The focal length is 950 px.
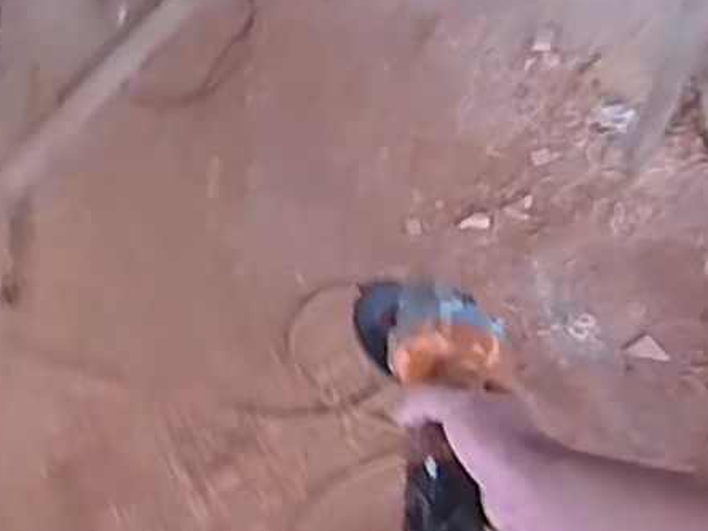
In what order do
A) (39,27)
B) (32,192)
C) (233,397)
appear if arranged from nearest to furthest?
(233,397) → (32,192) → (39,27)

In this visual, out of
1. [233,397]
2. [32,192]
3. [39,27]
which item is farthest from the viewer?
[39,27]

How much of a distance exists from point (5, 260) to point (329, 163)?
2.044 ft

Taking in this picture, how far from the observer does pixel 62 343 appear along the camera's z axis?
1627 mm

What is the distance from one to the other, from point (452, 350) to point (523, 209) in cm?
112.8

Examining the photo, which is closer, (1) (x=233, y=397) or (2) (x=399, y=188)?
(1) (x=233, y=397)

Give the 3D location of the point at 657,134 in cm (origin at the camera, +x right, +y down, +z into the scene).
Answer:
(54.1, -23.2, 175.2)

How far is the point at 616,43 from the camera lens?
185.6cm

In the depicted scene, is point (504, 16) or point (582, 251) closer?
point (582, 251)

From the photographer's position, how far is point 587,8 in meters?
1.87

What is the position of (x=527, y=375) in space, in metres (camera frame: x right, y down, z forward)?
(0.281, 0.181, 1.559)

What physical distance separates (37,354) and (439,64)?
906 millimetres

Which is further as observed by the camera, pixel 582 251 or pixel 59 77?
pixel 59 77

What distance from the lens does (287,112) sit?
1.83 m

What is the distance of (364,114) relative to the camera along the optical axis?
5.979ft

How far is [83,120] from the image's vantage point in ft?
6.11

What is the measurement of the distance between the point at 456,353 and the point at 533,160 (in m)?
1.17

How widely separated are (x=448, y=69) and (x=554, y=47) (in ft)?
0.73

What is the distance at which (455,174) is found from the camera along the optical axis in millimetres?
1784

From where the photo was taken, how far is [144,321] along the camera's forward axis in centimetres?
165.1

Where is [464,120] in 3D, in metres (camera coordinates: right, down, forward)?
(0.205, -0.269, 1.808)

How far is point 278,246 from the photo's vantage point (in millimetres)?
1717

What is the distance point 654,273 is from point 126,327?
940mm
